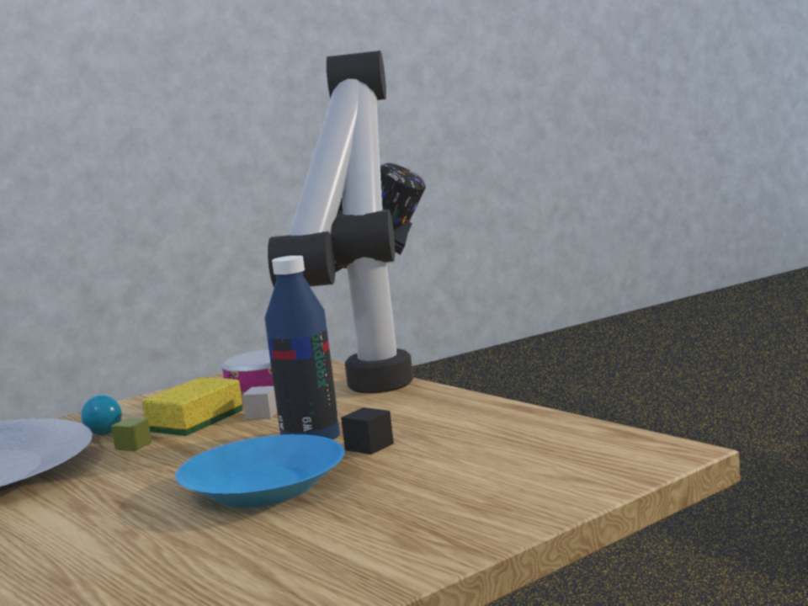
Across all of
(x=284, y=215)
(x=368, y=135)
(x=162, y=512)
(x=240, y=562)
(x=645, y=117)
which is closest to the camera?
(x=240, y=562)

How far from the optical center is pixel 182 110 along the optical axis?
3.862 m

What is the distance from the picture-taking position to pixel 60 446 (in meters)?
1.175

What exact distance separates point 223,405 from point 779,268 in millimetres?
4625

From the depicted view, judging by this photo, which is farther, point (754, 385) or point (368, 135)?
point (754, 385)

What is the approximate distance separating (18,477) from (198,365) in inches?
114.48

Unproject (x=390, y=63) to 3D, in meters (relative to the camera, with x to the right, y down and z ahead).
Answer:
(-0.052, -0.894, 4.240)

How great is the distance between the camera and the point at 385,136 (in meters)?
4.265

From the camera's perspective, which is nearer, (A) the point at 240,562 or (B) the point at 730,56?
(A) the point at 240,562

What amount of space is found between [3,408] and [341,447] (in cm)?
293.4

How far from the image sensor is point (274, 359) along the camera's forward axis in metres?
1.114

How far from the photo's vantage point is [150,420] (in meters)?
1.224

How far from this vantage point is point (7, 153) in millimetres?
3594

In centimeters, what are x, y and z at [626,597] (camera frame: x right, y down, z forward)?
(46.3, 61.2, 236.1)

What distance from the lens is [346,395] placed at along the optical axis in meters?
1.290

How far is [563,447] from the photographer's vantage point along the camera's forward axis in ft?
3.397

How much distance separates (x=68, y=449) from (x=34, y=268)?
2.681m
